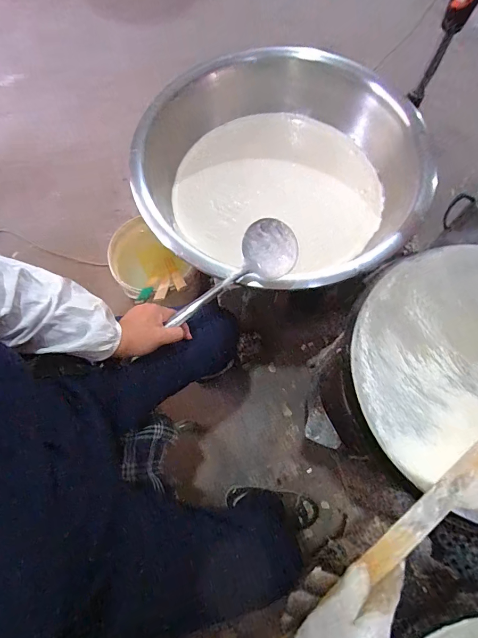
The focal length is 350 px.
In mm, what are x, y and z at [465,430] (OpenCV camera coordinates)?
(291, 143, 456)

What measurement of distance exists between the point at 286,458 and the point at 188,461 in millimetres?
302

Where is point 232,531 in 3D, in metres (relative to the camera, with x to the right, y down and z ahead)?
(-0.009, 0.320, 0.536)

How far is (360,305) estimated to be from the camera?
0.542 meters

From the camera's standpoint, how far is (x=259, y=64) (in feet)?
2.932

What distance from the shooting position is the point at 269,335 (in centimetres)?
121.4

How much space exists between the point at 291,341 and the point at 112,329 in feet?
2.652

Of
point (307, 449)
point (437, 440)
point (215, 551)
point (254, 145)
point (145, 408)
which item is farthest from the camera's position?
point (307, 449)

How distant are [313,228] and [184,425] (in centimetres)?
66.6

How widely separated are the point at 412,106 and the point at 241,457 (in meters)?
1.215

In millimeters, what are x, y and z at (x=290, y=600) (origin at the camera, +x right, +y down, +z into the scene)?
(55, 302, 380)

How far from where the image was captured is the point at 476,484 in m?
0.416

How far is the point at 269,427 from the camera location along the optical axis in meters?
1.124

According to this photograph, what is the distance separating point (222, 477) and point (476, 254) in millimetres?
905

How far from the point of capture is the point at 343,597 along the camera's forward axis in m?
0.351

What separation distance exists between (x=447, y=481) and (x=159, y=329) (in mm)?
427

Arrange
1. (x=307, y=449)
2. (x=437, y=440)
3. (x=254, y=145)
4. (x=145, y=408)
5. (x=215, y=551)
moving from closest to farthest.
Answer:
(x=437, y=440)
(x=215, y=551)
(x=145, y=408)
(x=254, y=145)
(x=307, y=449)

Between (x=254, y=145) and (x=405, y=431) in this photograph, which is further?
(x=254, y=145)

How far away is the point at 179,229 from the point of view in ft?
2.652

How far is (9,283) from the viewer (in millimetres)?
394

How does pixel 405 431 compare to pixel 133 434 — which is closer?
pixel 405 431

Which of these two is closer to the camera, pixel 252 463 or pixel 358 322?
pixel 358 322

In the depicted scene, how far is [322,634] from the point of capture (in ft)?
1.069
